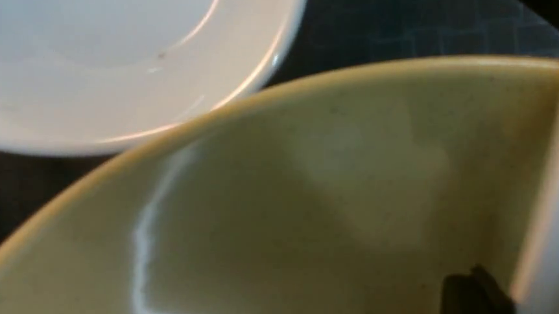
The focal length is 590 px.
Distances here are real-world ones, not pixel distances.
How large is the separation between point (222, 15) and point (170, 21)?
16 mm

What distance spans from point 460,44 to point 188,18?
0.080m

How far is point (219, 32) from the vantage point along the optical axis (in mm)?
172

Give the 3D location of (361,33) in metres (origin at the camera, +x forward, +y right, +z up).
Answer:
(0.170, 0.024, 0.036)

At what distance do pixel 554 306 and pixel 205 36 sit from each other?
0.384 feet

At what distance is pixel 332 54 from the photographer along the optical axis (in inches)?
6.78

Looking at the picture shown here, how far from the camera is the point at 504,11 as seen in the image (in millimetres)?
163

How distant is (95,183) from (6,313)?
1.16 inches

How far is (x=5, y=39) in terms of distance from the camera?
7.61 inches

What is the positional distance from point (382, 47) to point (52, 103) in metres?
0.100

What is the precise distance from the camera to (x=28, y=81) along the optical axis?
18.8 centimetres

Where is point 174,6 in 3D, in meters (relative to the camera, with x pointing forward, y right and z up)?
(0.179, -0.031, 0.045)

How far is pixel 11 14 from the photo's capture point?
19.4 cm

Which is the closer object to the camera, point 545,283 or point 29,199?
point 545,283

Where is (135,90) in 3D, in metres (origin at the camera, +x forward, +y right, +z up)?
(0.175, -0.042, 0.019)

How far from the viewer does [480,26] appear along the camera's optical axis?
162mm

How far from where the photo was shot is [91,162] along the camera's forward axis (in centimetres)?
19.3

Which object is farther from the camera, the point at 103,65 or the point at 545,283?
the point at 103,65

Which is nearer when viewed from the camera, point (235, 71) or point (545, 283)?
point (545, 283)

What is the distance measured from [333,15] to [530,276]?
0.094 meters

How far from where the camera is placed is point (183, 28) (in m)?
0.178
